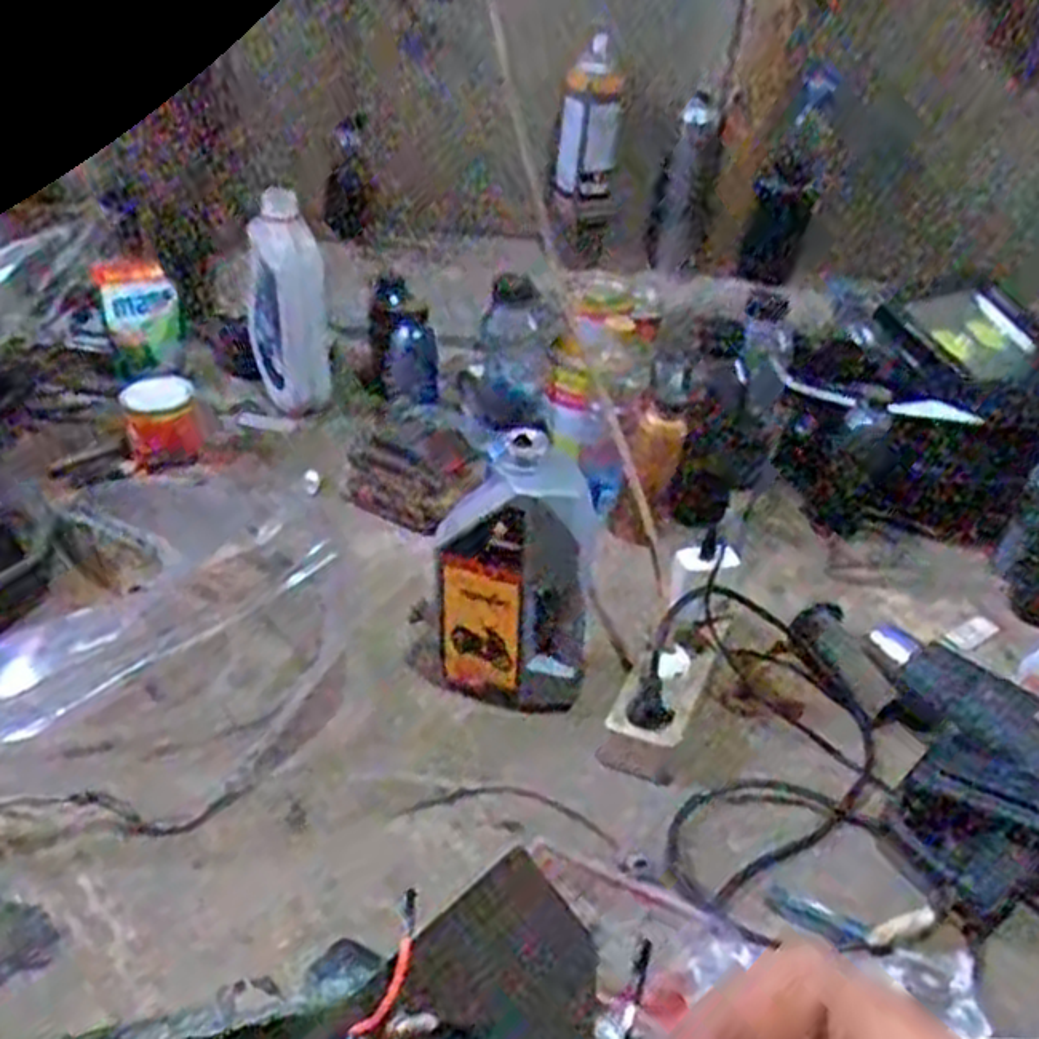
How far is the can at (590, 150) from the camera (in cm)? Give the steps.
Edges: (597, 31), (574, 267)
Physical span ≈ 27.1 cm
Span in the image = √((597 − 574)² + (267 − 31)²) = 237 px
Focal length ≈ 1110 px
Depth = focal length × physical span ÷ span in the image = 1110 × 27.1 ÷ 237 = 126.9 cm
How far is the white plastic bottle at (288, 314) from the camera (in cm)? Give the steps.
Edges: (279, 186), (292, 415)
Physical span ≈ 25.4 cm
Span in the image = √((292 − 279)² + (415 − 186)²) = 229 px
Depth = focal length × physical span ÷ span in the image = 1110 × 25.4 ÷ 229 = 123.1 cm
